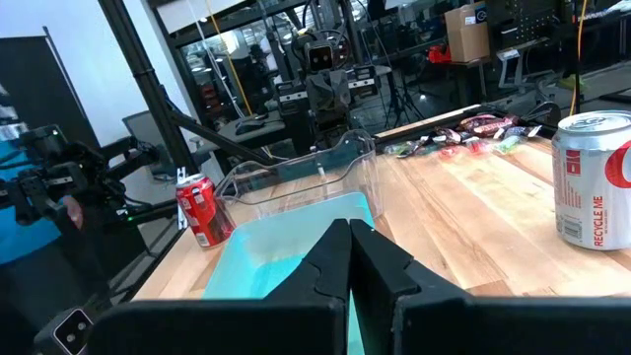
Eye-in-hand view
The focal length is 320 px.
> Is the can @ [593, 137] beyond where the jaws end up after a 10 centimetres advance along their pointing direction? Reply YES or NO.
YES
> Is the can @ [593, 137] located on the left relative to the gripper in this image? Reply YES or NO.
NO
